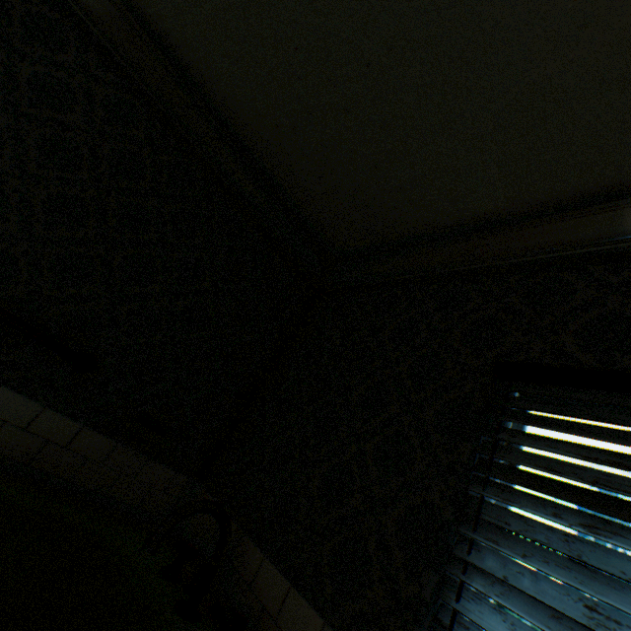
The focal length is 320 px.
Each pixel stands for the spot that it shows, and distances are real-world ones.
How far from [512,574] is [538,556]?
10 centimetres

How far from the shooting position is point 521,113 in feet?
4.52

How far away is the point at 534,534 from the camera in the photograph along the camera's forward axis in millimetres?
1000

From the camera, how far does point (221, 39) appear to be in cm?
176

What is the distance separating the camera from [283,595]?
1322 millimetres

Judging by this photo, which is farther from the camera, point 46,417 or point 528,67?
point 46,417

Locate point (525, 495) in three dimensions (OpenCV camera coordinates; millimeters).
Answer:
(724, 622, 1090)

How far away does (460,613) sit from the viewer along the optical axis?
39.7 inches

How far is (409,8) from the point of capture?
129 centimetres

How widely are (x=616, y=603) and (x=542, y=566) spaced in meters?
0.16

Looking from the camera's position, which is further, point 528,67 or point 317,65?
point 317,65

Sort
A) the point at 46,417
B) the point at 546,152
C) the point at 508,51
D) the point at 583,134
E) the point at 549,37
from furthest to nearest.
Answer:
the point at 46,417 > the point at 546,152 > the point at 583,134 > the point at 508,51 > the point at 549,37

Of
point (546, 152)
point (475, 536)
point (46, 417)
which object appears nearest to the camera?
point (475, 536)

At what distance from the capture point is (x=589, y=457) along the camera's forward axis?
103 centimetres

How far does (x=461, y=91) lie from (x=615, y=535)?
172 cm

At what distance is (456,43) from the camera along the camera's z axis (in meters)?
1.30

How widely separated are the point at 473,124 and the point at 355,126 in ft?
2.03

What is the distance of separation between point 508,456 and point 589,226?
3.82 feet

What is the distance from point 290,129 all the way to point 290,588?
2420 mm

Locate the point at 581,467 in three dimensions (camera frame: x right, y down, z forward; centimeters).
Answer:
(89, 51, 105)

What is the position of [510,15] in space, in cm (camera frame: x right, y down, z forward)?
(72, -111, 117)

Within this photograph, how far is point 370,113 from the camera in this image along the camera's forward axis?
1.69m

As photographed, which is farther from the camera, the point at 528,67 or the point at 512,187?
the point at 512,187
